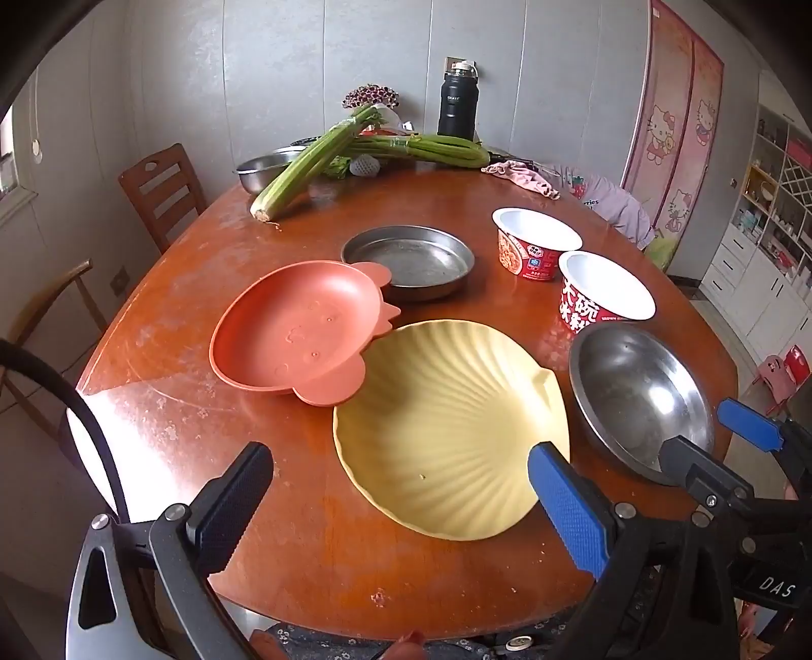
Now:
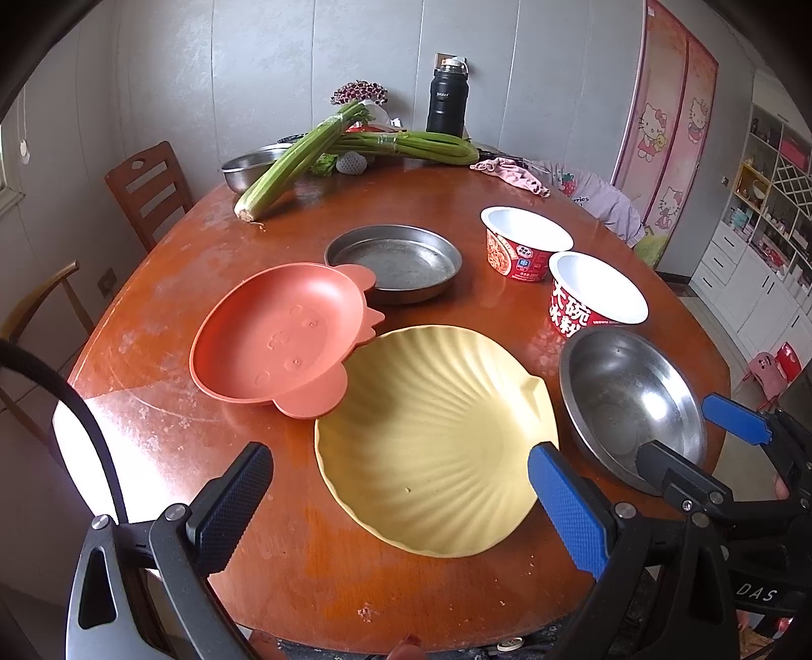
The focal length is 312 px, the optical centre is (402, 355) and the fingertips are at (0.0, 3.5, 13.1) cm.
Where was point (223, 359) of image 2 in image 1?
[243, 351]
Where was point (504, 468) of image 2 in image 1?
[517, 457]
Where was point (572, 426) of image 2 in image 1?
[583, 418]
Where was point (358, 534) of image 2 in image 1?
[375, 520]
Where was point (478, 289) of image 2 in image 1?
[491, 287]
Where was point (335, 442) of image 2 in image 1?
[353, 431]
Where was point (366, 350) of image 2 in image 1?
[383, 342]
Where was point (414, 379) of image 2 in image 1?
[429, 372]
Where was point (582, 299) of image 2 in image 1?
[591, 296]
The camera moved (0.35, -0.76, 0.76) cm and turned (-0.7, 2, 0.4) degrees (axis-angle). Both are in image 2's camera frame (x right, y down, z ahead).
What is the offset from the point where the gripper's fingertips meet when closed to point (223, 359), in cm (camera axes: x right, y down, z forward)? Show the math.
In image 1: (243, 351)
Lens distortion: large, but it mostly cancels out here
With the camera's turn undone = (243, 351) rotated by (0.7, -2, -0.4) degrees = (229, 348)
Parallax in y = 348 - 359 = -11 px
Pixels from centre = 348 - 355 = -7 px
Depth = (focal length · move down - pixels from centre · move ahead) / parallax = (312 · (-0.76) - (-7) · 0.76) / (-11) = (-237.12 - (-5.32)) / (-11) = -231.8 / (-11) = 21.1 cm
Right of the camera ≈ -13.7 cm
Down from the camera ≈ 0.3 cm
Offset = (right, down, depth) - fingertips = (-13.7, 0.3, 21.1) - (0.0, 3.5, 13.1) = (-13.7, -3.2, 8.0) cm
Between the fingers? no
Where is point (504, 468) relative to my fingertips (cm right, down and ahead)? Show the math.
In image 1: (517, 457)
Lens distortion: small
With the camera's turn undone = (517, 457) rotated by (0.7, -2, -0.4) degrees = (505, 451)
Parallax in y = 451 - 468 = -17 px
Pixels from centre = 451 - 355 = 96 px
Depth = (focal length · move down - pixels from centre · move ahead) / parallax = (312 · (-0.76) - 96 · 0.76) / (-17) = (-237.12 - 72.96) / (-17) = -310.08 / (-17) = 18.2 cm
Right of the camera ≈ 6.5 cm
Down from the camera ≈ 7.2 cm
Offset = (right, down, depth) - fingertips = (6.5, 7.2, 18.2) - (0.0, 3.5, 13.1) = (6.5, 3.7, 5.1) cm
Between the fingers? no
